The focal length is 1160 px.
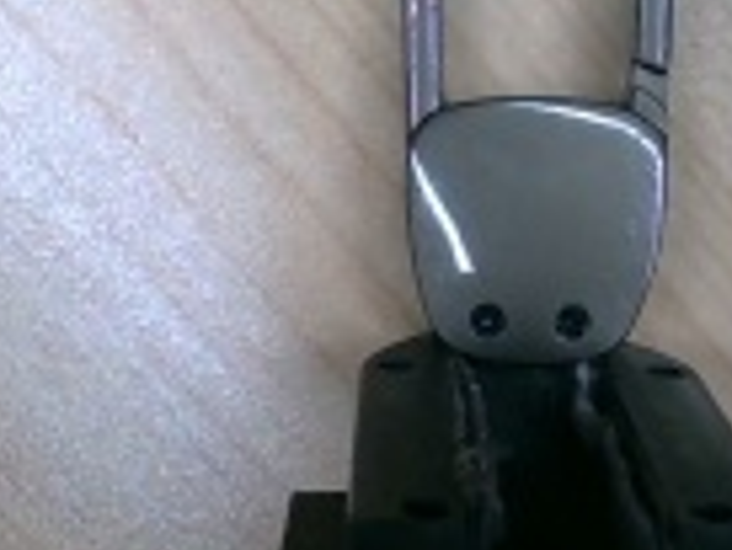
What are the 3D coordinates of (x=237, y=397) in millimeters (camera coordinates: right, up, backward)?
(-12, -12, -107)

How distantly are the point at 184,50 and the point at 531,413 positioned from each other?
0.043 metres

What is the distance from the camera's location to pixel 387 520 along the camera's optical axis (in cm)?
7.2

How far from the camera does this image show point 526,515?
88 millimetres

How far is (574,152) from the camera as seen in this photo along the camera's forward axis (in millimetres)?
84

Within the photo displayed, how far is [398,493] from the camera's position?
0.244 feet

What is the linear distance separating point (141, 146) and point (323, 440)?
0.031 m

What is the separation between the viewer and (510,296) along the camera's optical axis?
8.6 centimetres

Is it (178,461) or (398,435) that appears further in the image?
(178,461)

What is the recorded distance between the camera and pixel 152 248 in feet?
0.345

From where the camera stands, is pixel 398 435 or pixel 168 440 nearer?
pixel 398 435

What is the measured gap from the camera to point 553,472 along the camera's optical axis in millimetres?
88

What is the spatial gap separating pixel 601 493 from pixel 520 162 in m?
0.024

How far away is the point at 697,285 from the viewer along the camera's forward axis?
104 millimetres

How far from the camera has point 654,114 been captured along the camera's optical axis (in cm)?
9.6

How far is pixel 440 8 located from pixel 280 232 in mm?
24

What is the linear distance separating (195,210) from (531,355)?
0.113 ft

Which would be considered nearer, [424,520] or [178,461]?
[424,520]

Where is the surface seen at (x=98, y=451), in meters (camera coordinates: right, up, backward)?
(-0.025, -0.017, -0.109)

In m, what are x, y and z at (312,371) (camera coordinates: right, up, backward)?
(-0.005, -0.009, -0.107)

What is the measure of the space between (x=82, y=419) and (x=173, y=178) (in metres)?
0.024
